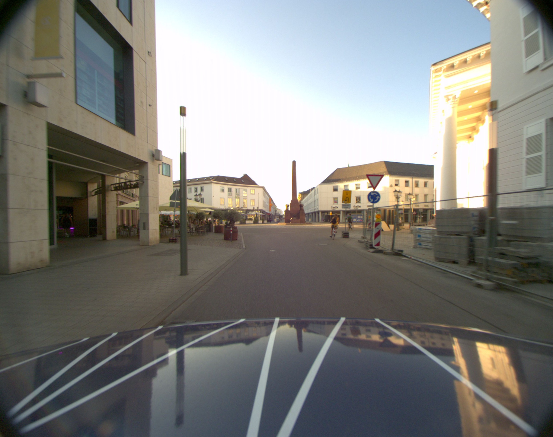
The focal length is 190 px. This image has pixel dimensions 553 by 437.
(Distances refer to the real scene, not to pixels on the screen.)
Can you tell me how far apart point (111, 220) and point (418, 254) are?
56.2 ft

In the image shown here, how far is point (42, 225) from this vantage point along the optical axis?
5569 mm

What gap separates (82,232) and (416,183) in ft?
206

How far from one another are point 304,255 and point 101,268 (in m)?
6.98

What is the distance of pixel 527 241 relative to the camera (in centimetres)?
455

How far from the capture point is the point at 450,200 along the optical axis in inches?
676

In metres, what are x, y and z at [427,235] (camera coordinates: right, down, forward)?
(6.48, 0.63, 8.41)

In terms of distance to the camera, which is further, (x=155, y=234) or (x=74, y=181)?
(x=74, y=181)

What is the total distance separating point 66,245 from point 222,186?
44.4 metres

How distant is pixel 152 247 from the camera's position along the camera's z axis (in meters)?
10.1

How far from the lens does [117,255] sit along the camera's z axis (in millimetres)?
8116

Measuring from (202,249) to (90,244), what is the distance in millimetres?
6686

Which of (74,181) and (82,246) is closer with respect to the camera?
(82,246)

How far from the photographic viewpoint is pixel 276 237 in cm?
1540

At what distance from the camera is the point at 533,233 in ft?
14.6

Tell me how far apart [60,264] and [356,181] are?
56.9 m

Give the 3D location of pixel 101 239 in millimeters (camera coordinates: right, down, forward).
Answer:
(-12717, 1332, 13998)

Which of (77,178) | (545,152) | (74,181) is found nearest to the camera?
(545,152)

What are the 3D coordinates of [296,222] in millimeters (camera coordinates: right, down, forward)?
(3243, 258, 33790)

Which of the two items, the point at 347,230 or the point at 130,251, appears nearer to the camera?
the point at 130,251

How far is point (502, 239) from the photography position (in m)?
5.02

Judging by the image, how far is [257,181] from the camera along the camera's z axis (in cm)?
7407

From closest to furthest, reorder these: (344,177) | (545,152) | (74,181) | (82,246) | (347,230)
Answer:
(545,152) < (82,246) < (74,181) < (347,230) < (344,177)
